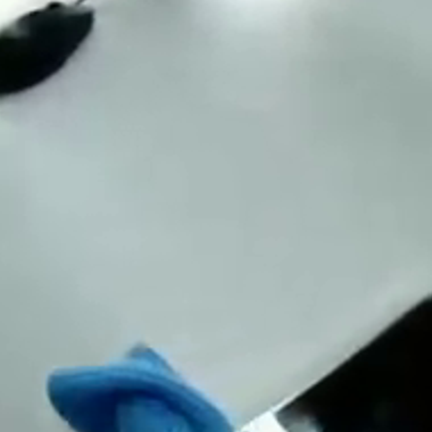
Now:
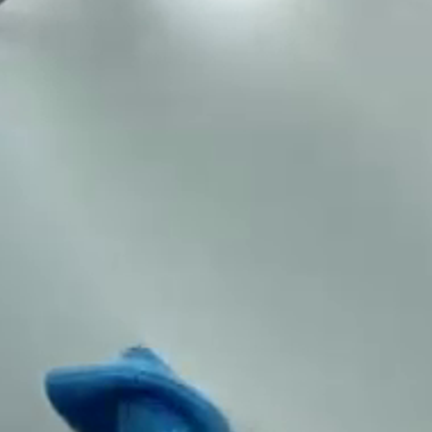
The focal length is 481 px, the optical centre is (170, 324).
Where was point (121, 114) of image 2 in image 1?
[275, 69]
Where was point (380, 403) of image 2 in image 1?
out of view
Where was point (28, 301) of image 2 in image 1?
[245, 208]
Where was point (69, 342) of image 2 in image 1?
[297, 238]
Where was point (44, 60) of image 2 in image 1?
[175, 28]
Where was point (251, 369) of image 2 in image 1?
out of view
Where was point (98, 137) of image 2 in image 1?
[261, 85]
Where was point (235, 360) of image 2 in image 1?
out of view
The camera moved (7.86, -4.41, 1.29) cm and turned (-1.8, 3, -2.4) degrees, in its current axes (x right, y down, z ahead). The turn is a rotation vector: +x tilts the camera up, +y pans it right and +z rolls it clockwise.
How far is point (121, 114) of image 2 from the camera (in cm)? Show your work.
In image 1: (275, 69)
Lens distortion: too large to triangulate
Depth by eye: about 22.9 cm
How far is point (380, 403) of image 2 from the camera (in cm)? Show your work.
In image 1: out of view, so can't triangulate
Depth by eye: about 14.8 cm
